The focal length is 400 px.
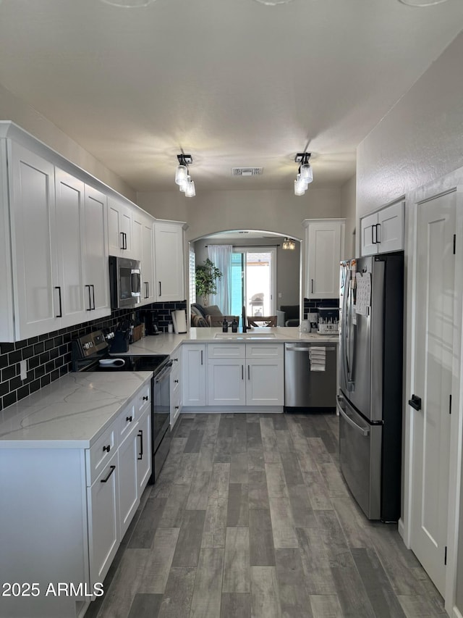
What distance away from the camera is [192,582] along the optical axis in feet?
6.74

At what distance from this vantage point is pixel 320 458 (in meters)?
3.47

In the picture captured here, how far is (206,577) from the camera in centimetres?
209

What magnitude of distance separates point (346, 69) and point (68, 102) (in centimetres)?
171

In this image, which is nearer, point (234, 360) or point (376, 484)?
point (376, 484)

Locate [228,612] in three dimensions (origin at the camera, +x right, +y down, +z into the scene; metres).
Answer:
(-0.01, 1.42, 1.86)

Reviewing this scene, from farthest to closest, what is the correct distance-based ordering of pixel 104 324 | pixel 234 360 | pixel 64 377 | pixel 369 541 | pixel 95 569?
pixel 234 360, pixel 104 324, pixel 64 377, pixel 369 541, pixel 95 569

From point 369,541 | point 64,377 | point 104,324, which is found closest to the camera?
point 369,541

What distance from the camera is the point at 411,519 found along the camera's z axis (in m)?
2.31

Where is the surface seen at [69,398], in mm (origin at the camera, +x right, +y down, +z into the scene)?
(-954, 527, 2346)

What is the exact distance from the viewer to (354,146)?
11.3 feet

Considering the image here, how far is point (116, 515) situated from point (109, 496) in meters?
0.19

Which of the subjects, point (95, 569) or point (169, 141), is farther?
point (169, 141)

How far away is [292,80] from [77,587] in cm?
281

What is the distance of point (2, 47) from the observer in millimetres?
1937

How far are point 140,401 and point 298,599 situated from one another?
4.70 feet

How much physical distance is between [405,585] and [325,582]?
0.40m

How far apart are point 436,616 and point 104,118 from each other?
135 inches

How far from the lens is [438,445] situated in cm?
202

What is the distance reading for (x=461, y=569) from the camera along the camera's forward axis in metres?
1.75

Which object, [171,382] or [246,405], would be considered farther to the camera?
[246,405]

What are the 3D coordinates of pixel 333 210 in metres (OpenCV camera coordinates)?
(1.31, -1.26, 5.13)

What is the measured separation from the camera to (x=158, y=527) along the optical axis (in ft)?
8.26
